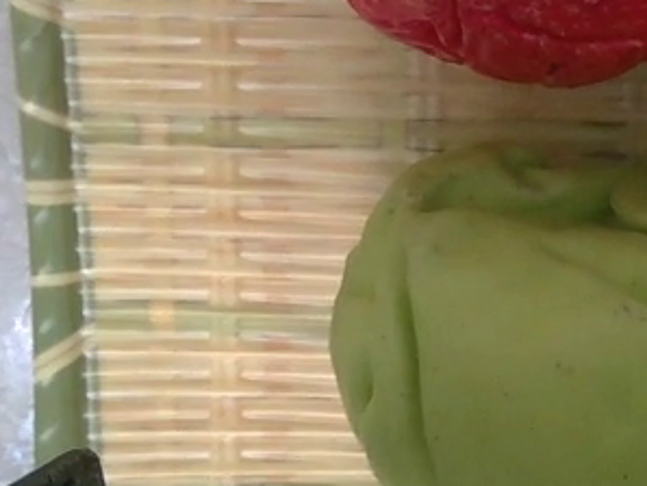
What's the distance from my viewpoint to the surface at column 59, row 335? 16.4 cm, roughly.
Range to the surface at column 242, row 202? The camera is 15.5 cm from the surface at column 242, row 202.
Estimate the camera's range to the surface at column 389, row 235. About 10.4 cm.
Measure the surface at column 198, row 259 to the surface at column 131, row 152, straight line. Close to 2.2 cm.
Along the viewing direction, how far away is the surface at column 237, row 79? Approximately 14.9 cm.
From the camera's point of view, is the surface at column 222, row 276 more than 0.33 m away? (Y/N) N
